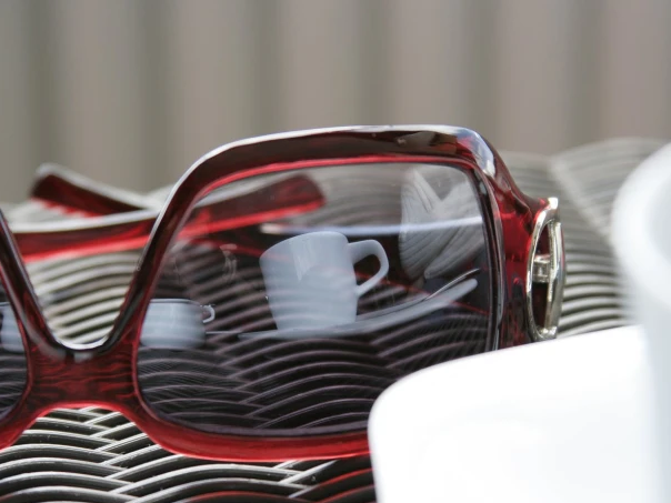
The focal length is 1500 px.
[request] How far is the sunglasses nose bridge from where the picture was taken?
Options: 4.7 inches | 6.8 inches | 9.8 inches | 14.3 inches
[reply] 9.8 inches
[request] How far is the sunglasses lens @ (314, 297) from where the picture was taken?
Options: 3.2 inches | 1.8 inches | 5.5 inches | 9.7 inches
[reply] 9.7 inches
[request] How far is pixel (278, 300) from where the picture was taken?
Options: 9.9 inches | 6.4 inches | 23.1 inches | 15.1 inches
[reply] 9.9 inches
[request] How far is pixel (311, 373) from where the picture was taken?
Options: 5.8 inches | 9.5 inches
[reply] 9.5 inches
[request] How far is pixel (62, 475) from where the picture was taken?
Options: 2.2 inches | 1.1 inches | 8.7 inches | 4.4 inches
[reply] 8.7 inches
